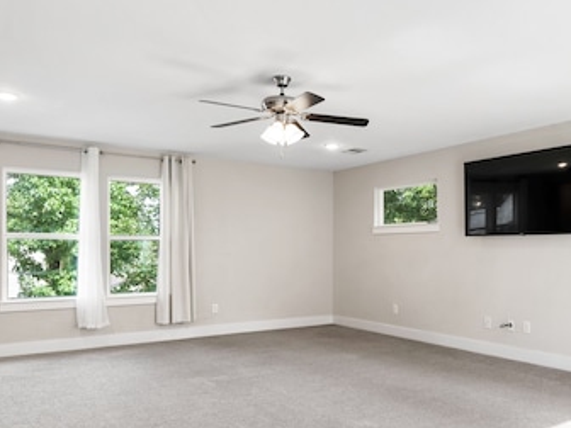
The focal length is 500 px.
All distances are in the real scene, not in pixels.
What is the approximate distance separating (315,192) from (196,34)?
5271mm

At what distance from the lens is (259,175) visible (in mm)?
7890

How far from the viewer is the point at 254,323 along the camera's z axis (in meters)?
7.66

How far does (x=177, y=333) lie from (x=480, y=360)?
13.3 feet

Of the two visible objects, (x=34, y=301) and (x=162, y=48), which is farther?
(x=34, y=301)

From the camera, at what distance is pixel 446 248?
20.7ft

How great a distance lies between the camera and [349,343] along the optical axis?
646 cm

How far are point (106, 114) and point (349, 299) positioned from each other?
4.60m

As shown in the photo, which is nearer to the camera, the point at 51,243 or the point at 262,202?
the point at 51,243

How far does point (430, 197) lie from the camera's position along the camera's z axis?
21.9 ft

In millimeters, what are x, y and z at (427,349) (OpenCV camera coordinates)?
(1786, 1695, 6001)

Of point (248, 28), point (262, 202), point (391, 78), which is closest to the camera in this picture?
point (248, 28)

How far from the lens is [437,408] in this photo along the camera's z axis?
3.69 m

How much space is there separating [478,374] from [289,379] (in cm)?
186

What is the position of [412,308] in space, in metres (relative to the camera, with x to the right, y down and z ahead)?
(1.79, 1.33, 6.77)

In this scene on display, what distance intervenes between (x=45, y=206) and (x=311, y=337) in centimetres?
379

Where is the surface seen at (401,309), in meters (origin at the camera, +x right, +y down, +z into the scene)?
(1.68, 1.38, 6.95)

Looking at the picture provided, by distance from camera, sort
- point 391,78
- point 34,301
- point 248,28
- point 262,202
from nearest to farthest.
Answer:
1. point 248,28
2. point 391,78
3. point 34,301
4. point 262,202

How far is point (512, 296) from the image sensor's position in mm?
5363

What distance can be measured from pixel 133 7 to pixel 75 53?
0.90 metres

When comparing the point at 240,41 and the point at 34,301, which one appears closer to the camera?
the point at 240,41

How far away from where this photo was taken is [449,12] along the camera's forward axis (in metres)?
2.82

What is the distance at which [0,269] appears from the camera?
614 centimetres
